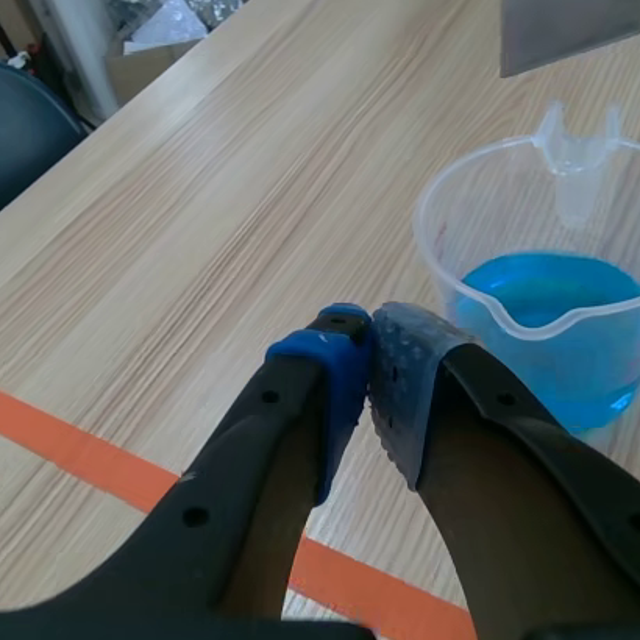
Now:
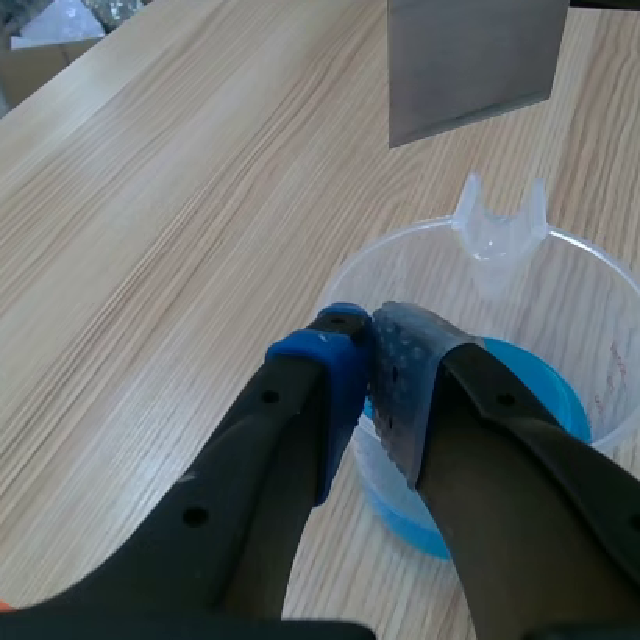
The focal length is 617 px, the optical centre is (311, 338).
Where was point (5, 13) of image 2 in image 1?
[118, 20]
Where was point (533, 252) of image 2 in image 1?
[606, 163]
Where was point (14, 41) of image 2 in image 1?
[127, 45]
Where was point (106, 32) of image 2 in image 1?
[209, 30]
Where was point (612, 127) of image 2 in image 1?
out of view
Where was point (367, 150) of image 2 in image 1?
[461, 109]
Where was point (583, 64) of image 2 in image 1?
out of view
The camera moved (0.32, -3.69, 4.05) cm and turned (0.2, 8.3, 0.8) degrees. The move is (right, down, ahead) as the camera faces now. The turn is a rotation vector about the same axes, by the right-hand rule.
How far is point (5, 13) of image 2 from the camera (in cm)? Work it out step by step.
In image 1: (118, 20)
Lens distortion: small
Without the rotation = (118, 20) rotated by (-0.2, -8.3, -0.8) degrees = (10, 7)
Parallax in y = 7 - 13 = -6 px, too small to triangulate
Estimated depth ≈ 206.4 cm
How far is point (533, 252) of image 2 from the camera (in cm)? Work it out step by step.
In image 1: (606, 163)
Lens distortion: small
Without the rotation = (606, 163) rotated by (-0.2, -8.3, -0.8) degrees = (500, 172)
Parallax in y = 172 - 252 = -80 px
Pixels from centre = 172 - 338 = -166 px
Depth = (focal length * move down - pixels from centre * move ahead) / parallax = (617 * (-3.69) - (-166) * 4.05) / (-80) = (-2276.73 - (-672.3)) / (-80) = -1604.43 / (-80) = 20.1 cm
